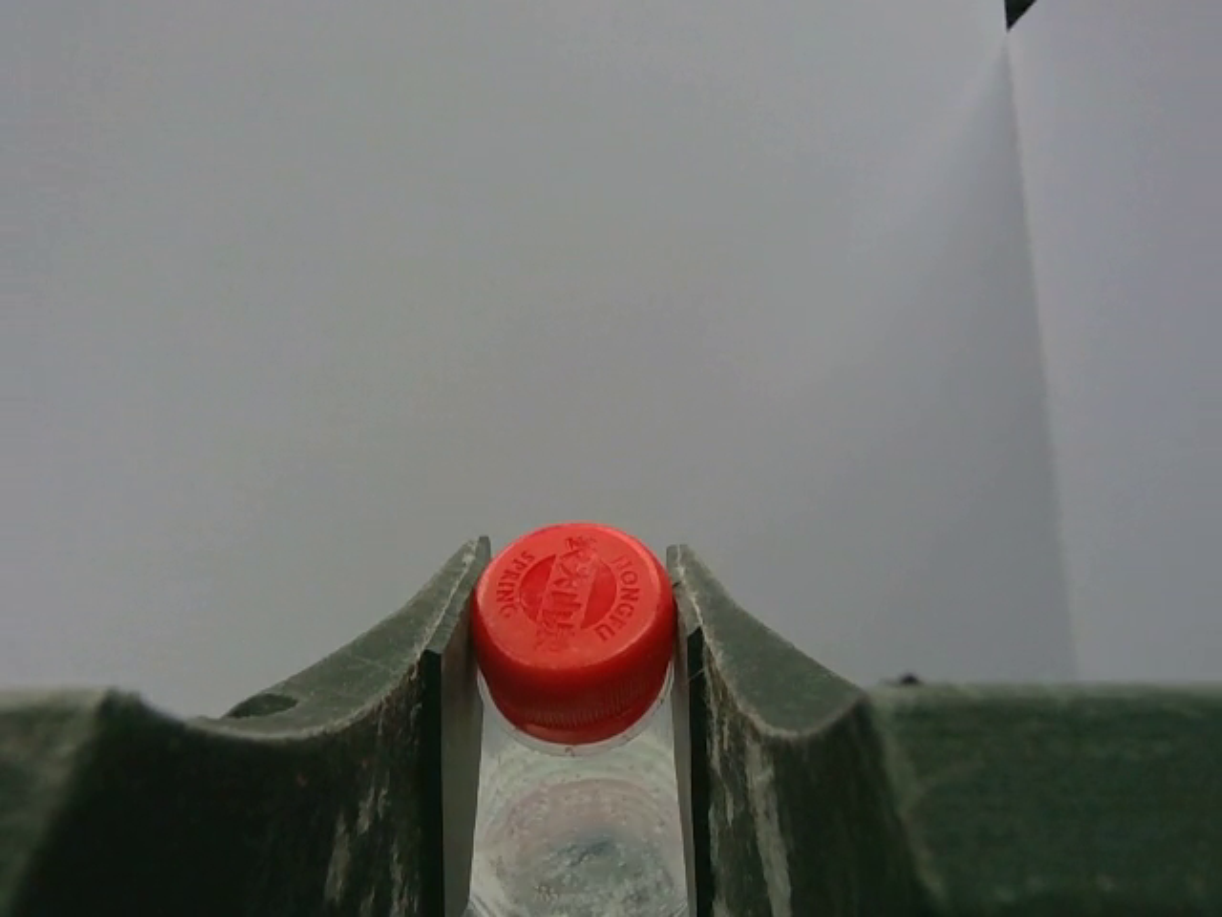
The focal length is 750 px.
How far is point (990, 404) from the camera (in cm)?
62.5
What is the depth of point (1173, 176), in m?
0.505
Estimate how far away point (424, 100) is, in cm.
54.0
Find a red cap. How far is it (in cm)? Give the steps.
Pixel: (575, 602)
Edges: (574, 524), (574, 744)
Apparent size = 744 - 524 = 220 px
True size ~ 3.4 cm
Depth = focal length * true size / apparent size = 750 * 3.4 / 220 = 11.6 cm
